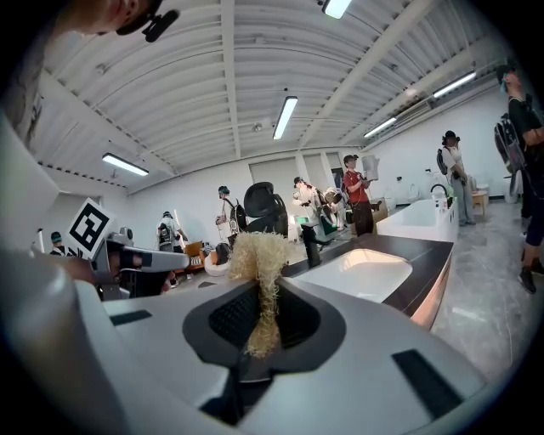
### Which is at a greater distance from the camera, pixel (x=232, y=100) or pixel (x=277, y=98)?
pixel (x=277, y=98)

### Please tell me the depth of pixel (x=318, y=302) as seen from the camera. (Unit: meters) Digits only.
0.06

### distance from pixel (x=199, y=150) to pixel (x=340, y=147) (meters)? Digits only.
4.62

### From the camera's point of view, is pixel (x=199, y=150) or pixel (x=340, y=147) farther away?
pixel (x=340, y=147)

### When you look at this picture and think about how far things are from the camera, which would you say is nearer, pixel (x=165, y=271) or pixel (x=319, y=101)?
pixel (x=165, y=271)

